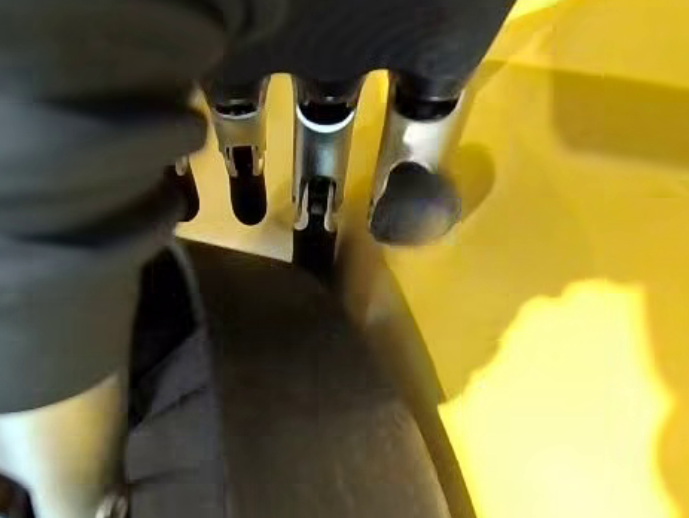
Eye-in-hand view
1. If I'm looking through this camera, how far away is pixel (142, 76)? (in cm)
4.8 centimeters.
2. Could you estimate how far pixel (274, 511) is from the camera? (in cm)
8.4 centimeters.
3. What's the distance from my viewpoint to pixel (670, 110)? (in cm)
11.7 centimeters.
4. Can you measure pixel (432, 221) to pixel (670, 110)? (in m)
0.057 meters.
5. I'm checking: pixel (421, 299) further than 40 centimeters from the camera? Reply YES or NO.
NO.
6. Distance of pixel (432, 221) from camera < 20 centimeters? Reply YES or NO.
YES.
